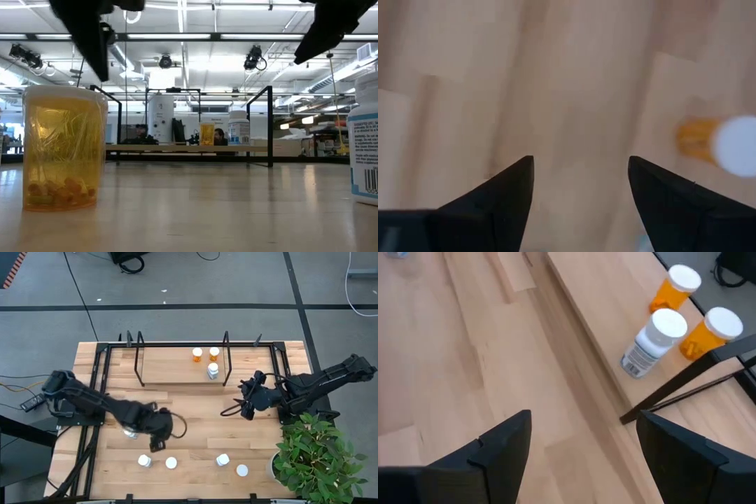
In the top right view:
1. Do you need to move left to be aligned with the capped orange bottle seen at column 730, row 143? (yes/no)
No.
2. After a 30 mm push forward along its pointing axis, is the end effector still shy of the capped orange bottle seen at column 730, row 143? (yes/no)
Yes.
